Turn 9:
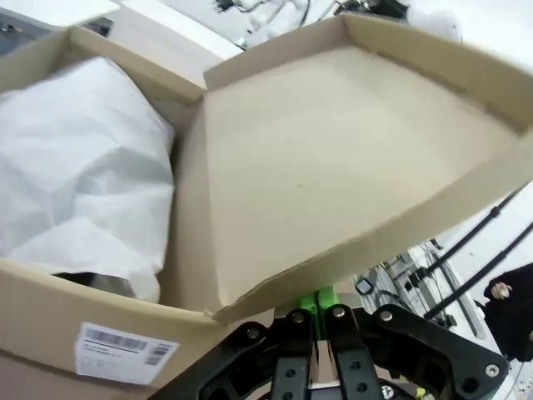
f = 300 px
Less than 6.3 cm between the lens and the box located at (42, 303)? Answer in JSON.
{"value": false}
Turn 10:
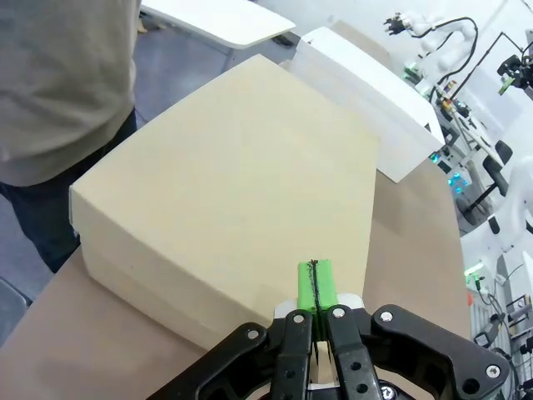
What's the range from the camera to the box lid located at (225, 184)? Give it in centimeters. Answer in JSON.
{"value_cm": 22.4}
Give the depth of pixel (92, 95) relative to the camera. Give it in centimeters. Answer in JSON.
{"value_cm": 36.3}
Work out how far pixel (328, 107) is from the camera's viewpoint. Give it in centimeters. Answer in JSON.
{"value_cm": 39.5}
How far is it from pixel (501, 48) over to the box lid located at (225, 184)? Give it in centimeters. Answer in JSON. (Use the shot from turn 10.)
{"value_cm": 338.7}
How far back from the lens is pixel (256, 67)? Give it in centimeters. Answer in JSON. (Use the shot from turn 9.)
{"value_cm": 36.4}
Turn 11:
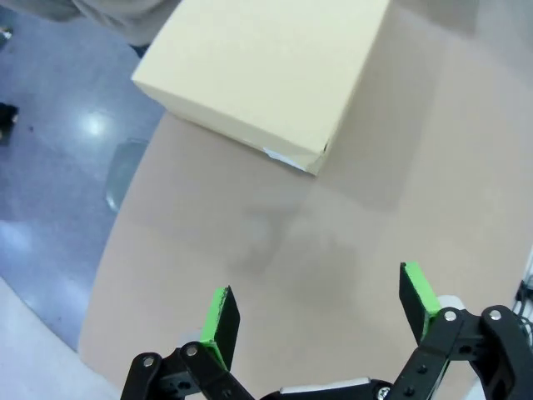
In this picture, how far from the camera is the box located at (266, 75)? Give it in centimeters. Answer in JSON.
{"value_cm": 27.1}
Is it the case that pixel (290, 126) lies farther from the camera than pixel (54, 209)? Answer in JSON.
{"value": false}
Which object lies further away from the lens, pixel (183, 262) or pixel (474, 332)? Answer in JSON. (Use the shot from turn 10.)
{"value": "pixel (474, 332)"}
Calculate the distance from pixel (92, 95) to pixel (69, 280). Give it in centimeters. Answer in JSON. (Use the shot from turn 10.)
{"value_cm": 26.9}
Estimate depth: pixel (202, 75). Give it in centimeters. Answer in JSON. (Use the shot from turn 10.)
{"value_cm": 218.5}
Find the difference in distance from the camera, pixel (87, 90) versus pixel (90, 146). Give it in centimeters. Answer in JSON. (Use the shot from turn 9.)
{"value_cm": 3.6}
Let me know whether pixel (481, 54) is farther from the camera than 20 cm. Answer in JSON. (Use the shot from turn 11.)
{"value": true}
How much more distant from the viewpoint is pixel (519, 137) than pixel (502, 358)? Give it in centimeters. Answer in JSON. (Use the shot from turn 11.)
{"value_cm": 29.1}
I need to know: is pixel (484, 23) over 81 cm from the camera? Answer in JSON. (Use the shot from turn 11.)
{"value": false}
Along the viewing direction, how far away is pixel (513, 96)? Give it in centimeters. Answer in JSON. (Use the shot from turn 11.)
{"value_cm": 35.7}
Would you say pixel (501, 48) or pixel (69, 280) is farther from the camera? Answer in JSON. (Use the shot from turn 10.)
{"value": "pixel (501, 48)"}
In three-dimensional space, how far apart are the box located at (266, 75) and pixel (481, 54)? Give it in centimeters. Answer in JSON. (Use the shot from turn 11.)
{"value_cm": 38.8}
